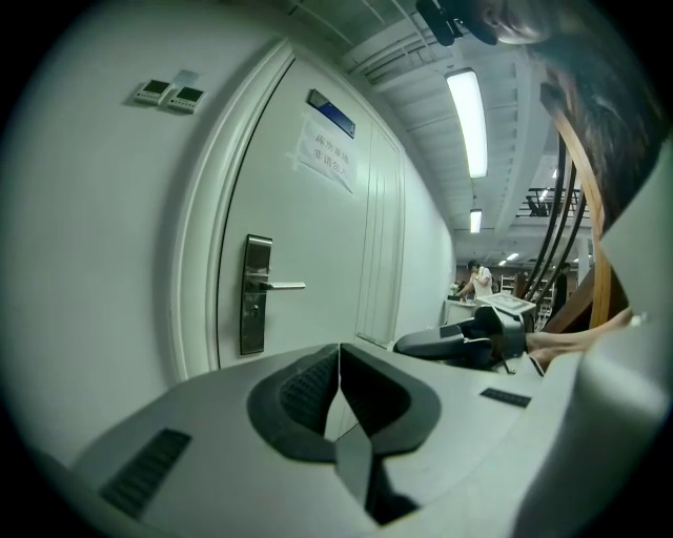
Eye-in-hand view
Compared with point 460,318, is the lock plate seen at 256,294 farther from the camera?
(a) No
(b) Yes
a
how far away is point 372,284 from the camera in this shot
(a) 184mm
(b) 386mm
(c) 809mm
c
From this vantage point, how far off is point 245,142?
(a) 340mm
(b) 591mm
a
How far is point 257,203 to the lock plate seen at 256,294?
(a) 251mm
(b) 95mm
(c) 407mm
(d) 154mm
a
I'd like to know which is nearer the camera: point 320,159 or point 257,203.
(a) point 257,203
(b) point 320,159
a
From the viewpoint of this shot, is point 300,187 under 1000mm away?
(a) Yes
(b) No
a
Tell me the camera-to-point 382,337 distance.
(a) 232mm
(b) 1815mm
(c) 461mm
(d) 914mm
d
